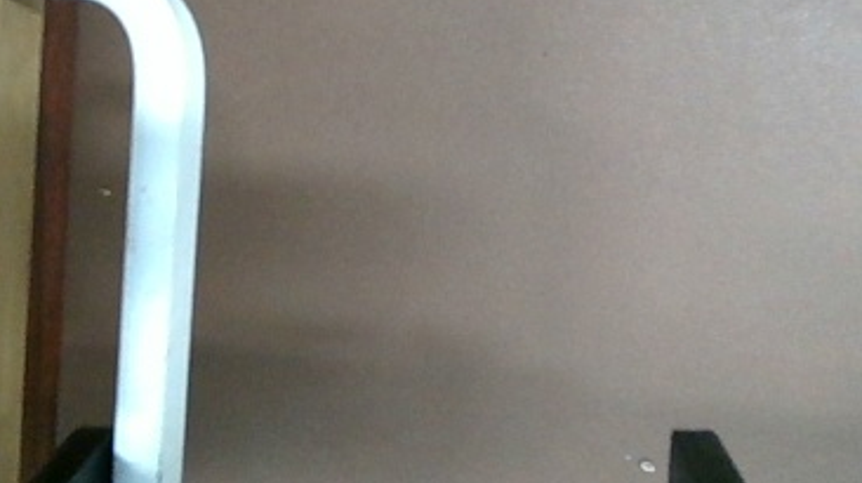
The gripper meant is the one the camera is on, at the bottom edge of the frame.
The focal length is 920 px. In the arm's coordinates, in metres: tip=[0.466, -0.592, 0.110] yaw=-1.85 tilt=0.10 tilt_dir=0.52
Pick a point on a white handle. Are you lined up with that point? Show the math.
White handle: at (158, 241)
Where the gripper would land: (453, 325)
Error right in the image ≈ -0.030 m
Error up in the image ≈ 0.047 m
Image right, in the arm's axes = (cos(yaw), sin(yaw)) = (cos(-1.85), sin(-1.85)) = (-0.276, -0.961)
Image up, in the arm's axes = (-sin(yaw), cos(yaw)) = (0.961, -0.276)
Move = error right × image right + error up × image up = -0.030 × (-0.276, -0.961) + 0.047 × (0.961, -0.276) = (0.053, 0.016) m
Target = tip + move = (0.466, -0.592) + (0.053, 0.016) = (0.519, -0.576) m
Length of the move = √(0.053² + 0.016²) = 0.055 m
Lined up (within 0.02 m)? 0.055 ≥ 0.02, so no
